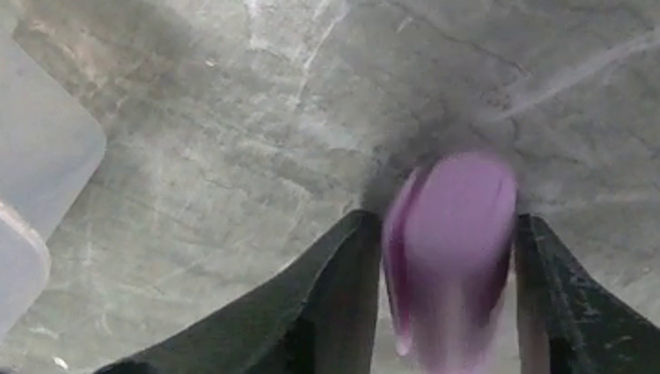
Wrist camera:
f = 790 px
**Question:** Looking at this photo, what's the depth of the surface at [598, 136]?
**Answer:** 13.2 cm.

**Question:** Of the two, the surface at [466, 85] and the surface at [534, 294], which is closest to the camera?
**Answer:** The surface at [534, 294].

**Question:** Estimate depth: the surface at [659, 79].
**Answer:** 12.3 cm.

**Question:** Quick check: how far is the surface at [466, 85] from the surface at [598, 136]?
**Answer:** 2.5 cm.

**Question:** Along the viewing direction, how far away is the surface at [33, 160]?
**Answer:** 14.7 cm.

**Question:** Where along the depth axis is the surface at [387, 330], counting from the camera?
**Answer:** 17.2 cm.

